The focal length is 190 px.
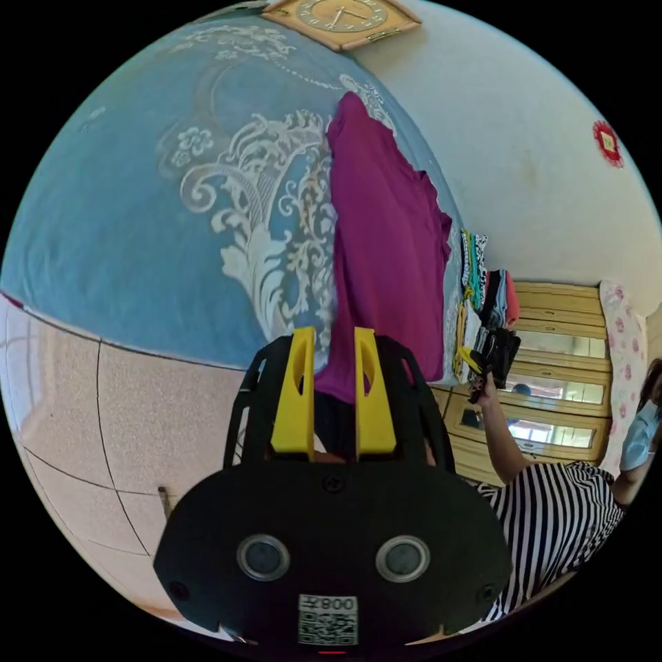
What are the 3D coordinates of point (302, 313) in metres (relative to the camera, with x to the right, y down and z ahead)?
(-0.034, -0.025, 0.203)

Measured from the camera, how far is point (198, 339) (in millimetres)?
142

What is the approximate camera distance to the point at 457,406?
1.52m

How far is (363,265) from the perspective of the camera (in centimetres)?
26.1

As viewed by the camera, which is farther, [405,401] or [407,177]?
[407,177]

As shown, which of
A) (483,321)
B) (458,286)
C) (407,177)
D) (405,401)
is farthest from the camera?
(483,321)

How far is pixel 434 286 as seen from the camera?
0.53m

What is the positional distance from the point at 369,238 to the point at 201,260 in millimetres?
240

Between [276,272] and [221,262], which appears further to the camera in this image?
[276,272]

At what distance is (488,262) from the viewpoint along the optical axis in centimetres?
123.2

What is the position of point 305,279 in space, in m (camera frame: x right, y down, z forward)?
(-0.031, -0.062, 0.203)

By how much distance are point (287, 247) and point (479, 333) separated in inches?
53.96

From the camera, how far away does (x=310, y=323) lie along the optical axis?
0.21 m

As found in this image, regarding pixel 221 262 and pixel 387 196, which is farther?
pixel 387 196

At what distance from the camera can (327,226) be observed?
22.3cm

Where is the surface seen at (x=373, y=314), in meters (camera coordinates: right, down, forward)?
(0.057, -0.034, 0.277)

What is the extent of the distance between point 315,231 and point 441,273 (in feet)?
1.74

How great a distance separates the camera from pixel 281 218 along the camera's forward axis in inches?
6.79

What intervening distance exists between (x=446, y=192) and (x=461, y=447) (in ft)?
6.51

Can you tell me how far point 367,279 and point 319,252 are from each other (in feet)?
0.29

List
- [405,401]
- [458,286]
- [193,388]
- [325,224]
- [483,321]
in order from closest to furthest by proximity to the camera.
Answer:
1. [405,401]
2. [325,224]
3. [193,388]
4. [458,286]
5. [483,321]

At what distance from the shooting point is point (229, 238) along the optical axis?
0.469ft

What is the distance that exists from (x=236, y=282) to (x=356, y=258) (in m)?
0.16
